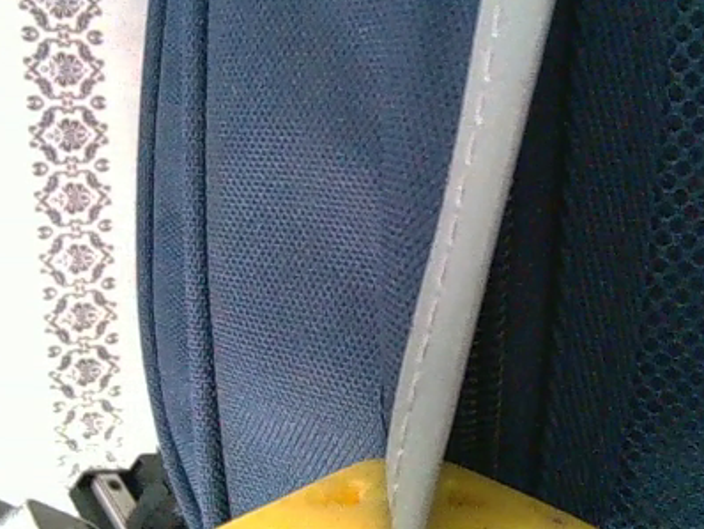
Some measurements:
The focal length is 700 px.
depth separation the backpack at pixel 296,158 to the surface at 46,266:
576mm
range to the surface at 32,161:
652mm
the surface at 570,411 or the surface at 45,138 in front:
the surface at 570,411
sensor-to-surface at 52,13 distance:
632mm
